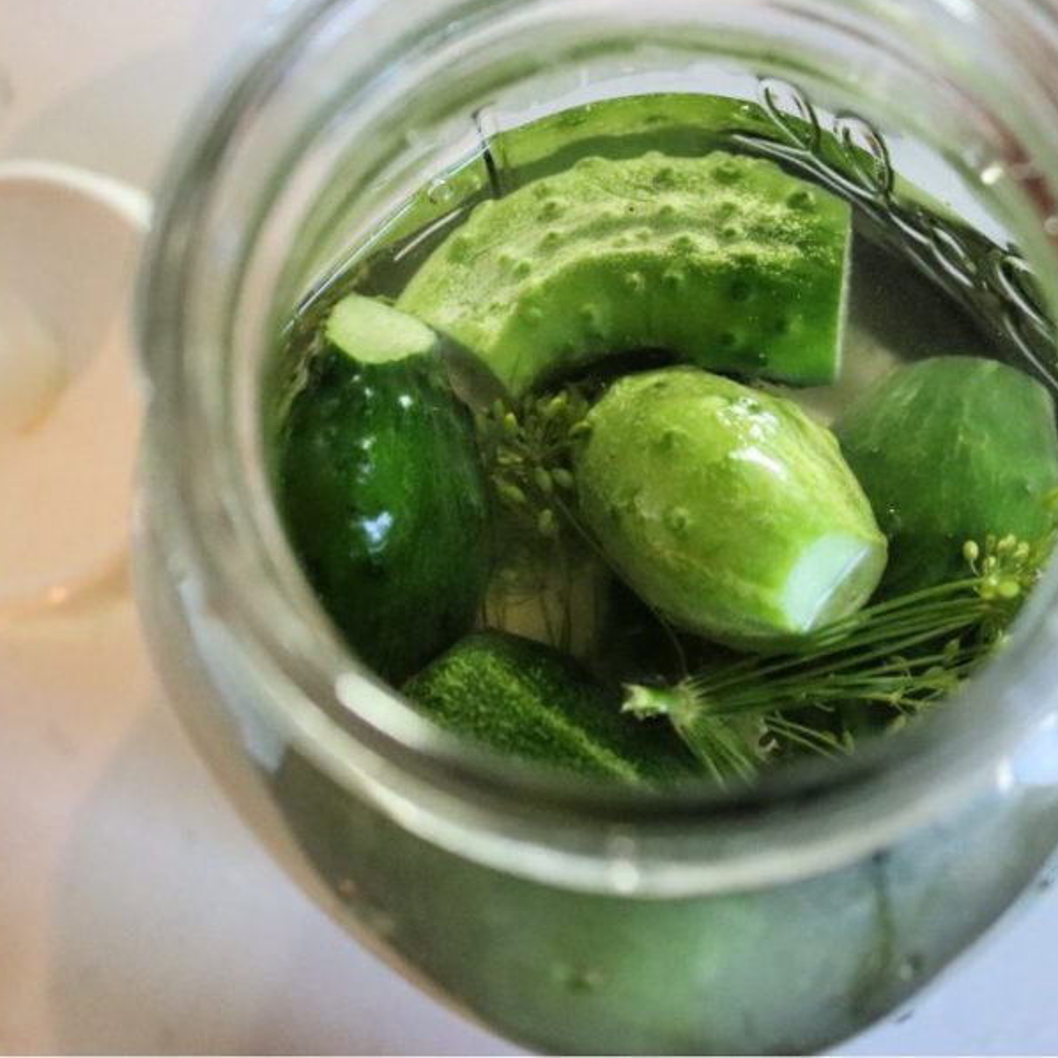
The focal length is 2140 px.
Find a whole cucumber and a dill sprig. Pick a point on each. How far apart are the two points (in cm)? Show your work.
Whole cucumber: at (386, 487), depth ~ 24.2 cm
Dill sprig: at (851, 664), depth ~ 24.8 cm
Offset in the image plane ~ 5.7 cm
Depth offset = 24.8 - 24.2 = 0.6 cm
Straight-line distance = sqrt(offset in the image plane**2 + depth offset**2) = sqrt(5.7**2 + 0.6**2) = 5.7 cm
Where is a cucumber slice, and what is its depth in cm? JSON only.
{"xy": [648, 269], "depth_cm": 25.9}
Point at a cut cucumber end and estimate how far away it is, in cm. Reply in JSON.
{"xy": [377, 331], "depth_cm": 24.6}
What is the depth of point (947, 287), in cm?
27.9
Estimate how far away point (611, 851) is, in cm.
21.6
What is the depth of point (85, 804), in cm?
33.9
